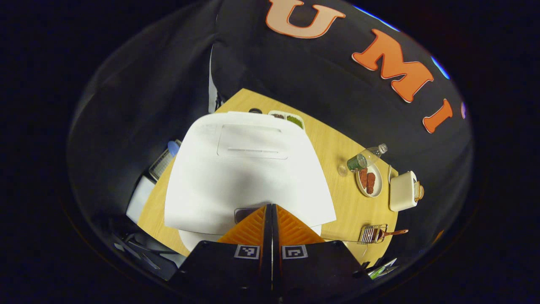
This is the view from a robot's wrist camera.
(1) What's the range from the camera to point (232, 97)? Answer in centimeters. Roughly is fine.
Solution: around 54 cm
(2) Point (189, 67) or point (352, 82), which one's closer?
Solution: point (352, 82)
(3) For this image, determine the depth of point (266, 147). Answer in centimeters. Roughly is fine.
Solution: around 21 cm
